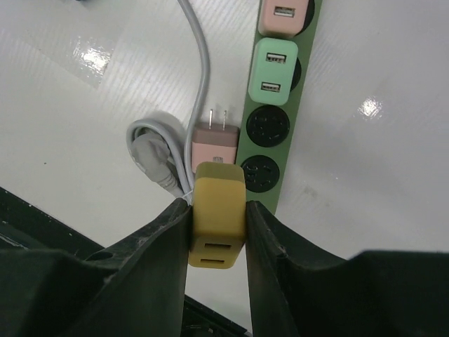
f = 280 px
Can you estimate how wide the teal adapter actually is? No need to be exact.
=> 3 cm.
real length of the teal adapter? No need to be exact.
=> 4 cm.
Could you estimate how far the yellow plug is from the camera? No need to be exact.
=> 13 cm.
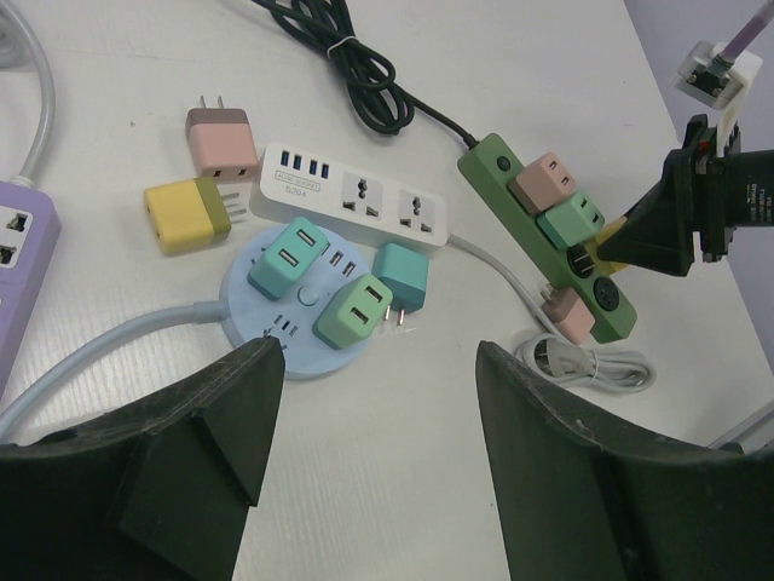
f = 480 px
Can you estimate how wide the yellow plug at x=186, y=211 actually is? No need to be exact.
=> 5 cm.
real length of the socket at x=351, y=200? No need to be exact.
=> 16 cm.
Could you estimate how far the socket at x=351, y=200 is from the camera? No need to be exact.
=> 36 cm.
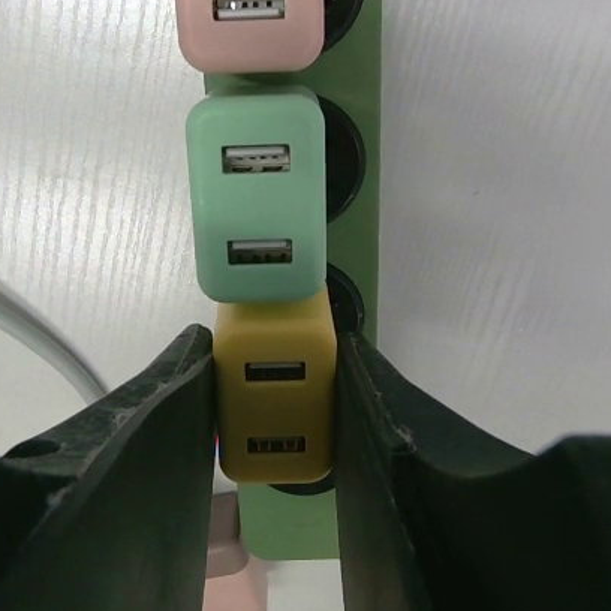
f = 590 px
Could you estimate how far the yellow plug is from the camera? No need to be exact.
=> 12 cm.
